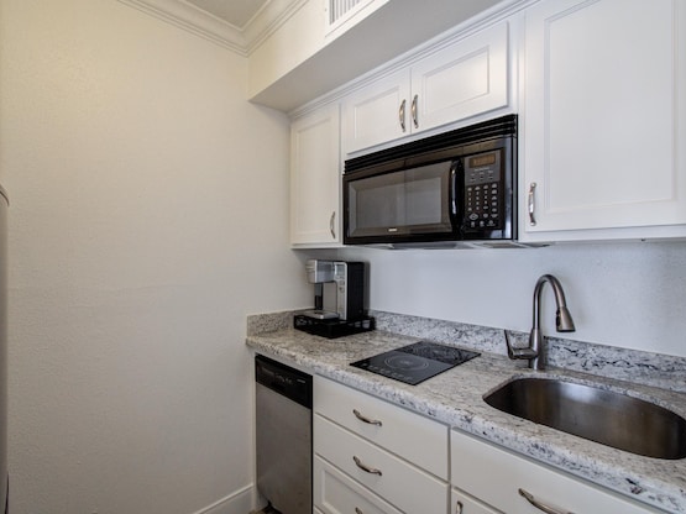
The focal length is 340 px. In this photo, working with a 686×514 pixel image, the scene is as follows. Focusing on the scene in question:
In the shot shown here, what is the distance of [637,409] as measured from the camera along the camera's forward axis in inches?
44.1

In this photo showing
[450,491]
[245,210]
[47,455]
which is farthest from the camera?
[245,210]

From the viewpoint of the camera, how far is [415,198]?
4.65 ft

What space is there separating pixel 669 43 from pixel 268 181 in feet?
5.51

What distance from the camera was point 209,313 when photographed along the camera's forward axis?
5.74ft

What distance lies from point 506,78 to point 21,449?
219 centimetres

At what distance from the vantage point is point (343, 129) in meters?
1.76

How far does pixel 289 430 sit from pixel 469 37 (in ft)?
6.02

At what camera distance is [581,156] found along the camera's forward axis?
41.1 inches

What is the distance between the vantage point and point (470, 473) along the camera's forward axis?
3.26 feet

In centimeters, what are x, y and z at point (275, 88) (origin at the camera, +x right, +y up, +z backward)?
(-35, 88, -177)

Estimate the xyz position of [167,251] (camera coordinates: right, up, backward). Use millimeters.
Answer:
(-834, 26, -1604)

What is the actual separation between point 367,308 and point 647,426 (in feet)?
4.30

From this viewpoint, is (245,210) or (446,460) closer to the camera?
(446,460)

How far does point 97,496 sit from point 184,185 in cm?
139

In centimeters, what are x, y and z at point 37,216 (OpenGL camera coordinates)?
(-116, 15, -127)

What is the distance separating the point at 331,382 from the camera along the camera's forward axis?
1.42 meters

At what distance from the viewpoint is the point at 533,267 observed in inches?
57.2

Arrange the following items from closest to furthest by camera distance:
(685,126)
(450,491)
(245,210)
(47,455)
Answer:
(685,126), (450,491), (47,455), (245,210)

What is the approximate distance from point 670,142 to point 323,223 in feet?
4.50

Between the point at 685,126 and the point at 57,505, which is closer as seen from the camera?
the point at 685,126

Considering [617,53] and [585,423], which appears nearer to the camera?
[617,53]

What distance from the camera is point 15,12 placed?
1.22 metres
